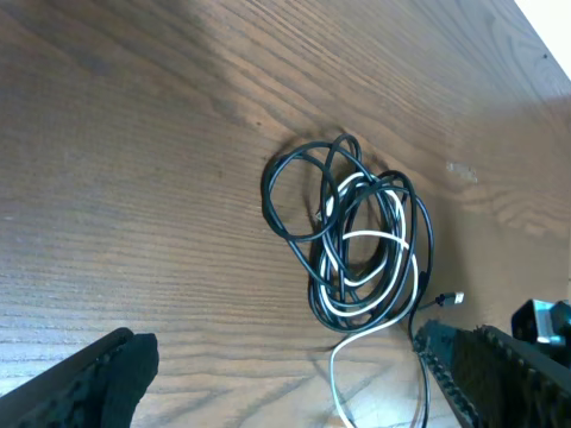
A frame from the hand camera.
### How far back from the spot at pixel (156, 175) is the spot at pixel (307, 63) along the optical axis? Measure in millimeters. A rough figure will do. Return JSON.
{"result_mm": 75}

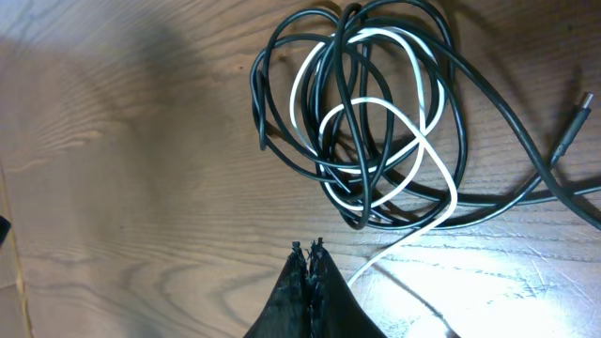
### How far back from the spot at pixel (575, 277) is the spot at pixel (163, 136) along the optical axis? Measure in millimeters. A rough figure will do. Return JSON.
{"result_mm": 186}

